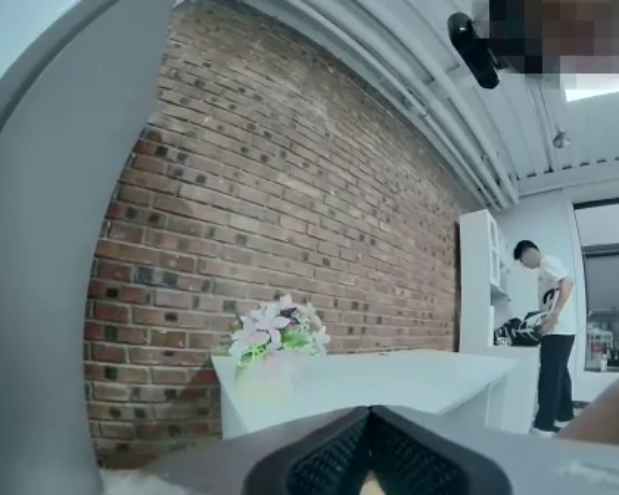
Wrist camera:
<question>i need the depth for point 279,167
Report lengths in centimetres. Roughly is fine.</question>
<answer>93 centimetres</answer>
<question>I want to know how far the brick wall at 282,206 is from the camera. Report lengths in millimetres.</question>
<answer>899 millimetres</answer>
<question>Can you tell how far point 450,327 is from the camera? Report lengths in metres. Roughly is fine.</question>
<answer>1.41 metres</answer>
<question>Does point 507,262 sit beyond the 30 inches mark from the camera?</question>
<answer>yes</answer>
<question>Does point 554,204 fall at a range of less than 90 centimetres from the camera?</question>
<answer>no</answer>
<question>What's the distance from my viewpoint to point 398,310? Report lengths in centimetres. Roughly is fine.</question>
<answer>113 centimetres</answer>
